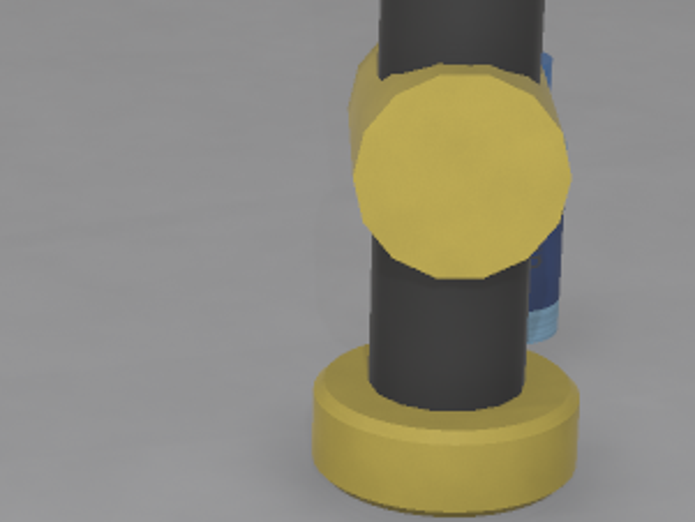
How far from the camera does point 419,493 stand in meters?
1.019

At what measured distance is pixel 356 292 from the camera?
1.241 meters

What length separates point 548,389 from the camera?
3.450ft

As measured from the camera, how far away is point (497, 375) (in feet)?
3.380

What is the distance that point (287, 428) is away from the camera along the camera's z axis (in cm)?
109.8
